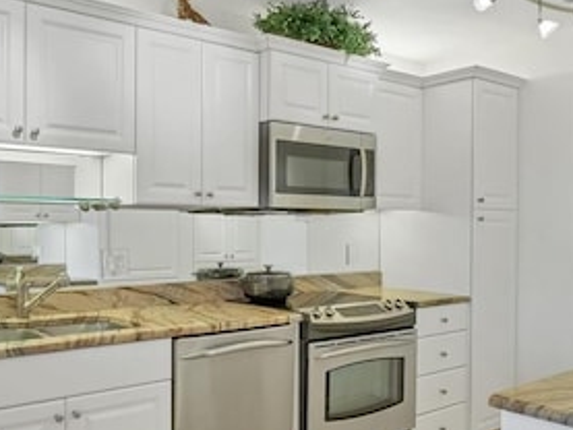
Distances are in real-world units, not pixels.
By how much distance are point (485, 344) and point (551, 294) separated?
515 mm

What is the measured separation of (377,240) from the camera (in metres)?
4.10

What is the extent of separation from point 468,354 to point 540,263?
29.6 inches

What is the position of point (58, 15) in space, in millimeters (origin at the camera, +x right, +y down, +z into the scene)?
(-929, -807, 2427)

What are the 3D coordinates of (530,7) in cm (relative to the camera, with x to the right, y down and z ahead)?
(134, -115, 364)

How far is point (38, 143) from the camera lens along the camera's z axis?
2.35 meters

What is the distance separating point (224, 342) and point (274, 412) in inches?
16.8

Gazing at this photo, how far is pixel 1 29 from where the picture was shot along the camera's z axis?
7.42ft

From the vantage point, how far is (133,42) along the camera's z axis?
265 centimetres

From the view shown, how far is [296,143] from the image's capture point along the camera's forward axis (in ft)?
10.3

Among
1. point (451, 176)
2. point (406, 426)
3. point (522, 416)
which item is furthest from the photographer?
point (451, 176)

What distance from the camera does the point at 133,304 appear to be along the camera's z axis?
2.83 meters

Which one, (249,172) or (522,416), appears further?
(249,172)

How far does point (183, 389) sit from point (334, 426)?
858mm

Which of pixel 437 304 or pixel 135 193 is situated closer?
pixel 135 193

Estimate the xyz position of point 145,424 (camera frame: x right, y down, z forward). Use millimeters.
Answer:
(-537, 795, 2236)

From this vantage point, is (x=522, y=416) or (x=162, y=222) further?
(x=162, y=222)

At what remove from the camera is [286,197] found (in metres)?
3.08

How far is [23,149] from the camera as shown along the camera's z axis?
245 cm

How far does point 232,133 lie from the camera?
2.98 metres

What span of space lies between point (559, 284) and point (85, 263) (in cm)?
280

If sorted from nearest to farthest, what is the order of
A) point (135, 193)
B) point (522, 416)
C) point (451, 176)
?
point (522, 416) < point (135, 193) < point (451, 176)

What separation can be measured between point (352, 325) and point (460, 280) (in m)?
1.10
